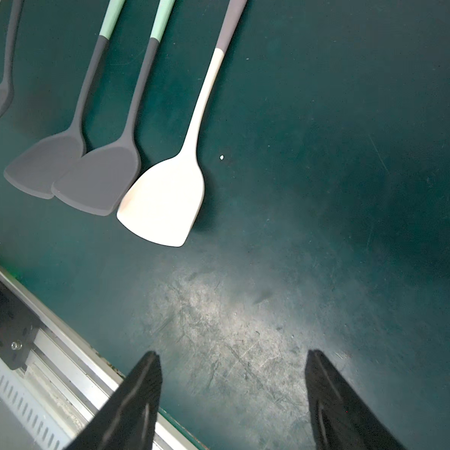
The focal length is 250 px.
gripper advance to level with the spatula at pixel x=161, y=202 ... 19.3 centimeters
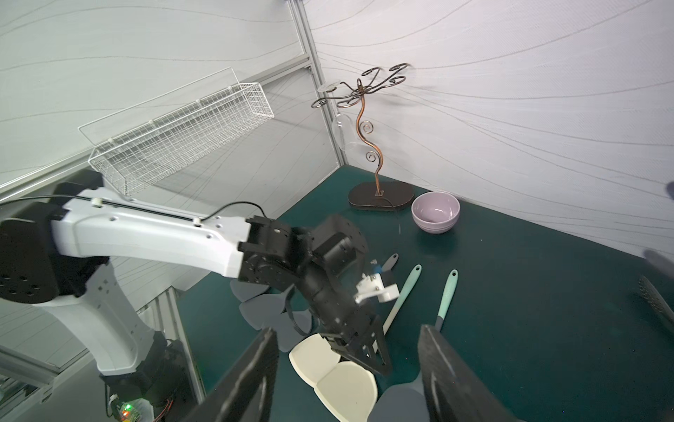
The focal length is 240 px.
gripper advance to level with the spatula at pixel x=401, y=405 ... 14.8 centimeters
